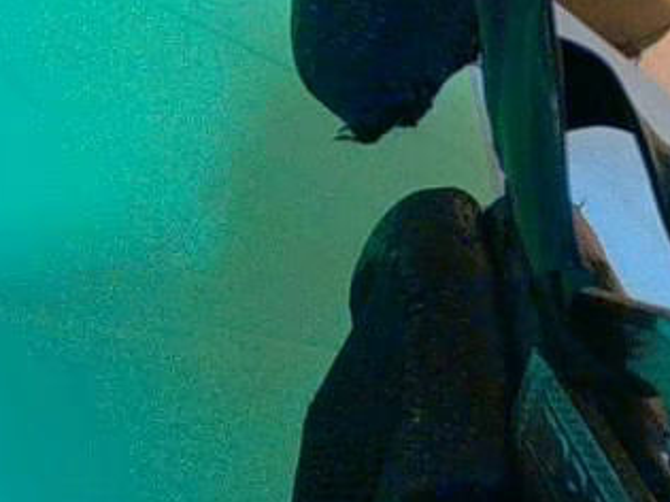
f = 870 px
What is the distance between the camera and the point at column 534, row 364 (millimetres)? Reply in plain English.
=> Depth: 66 mm.
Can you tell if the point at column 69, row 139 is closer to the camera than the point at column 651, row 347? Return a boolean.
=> False
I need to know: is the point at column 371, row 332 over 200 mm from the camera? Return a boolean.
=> False
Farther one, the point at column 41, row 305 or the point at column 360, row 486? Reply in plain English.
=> The point at column 41, row 305 is farther.
